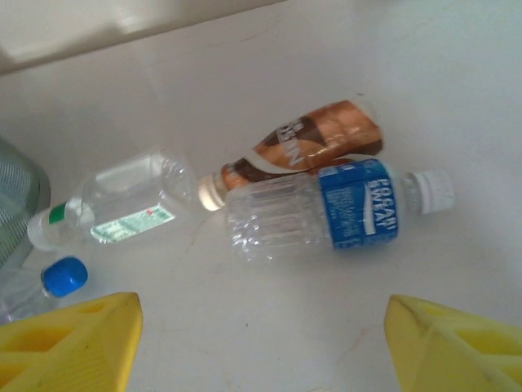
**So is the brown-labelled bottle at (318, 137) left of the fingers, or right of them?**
The answer is right.

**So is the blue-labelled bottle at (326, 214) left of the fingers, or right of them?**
The answer is right.

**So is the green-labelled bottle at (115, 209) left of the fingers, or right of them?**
The answer is left.

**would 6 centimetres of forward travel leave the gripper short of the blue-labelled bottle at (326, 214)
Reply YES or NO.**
YES

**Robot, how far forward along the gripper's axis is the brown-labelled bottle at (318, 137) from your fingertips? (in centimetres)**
Still 17.8 centimetres.

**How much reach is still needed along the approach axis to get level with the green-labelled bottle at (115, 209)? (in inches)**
Around 6.8 inches to go.

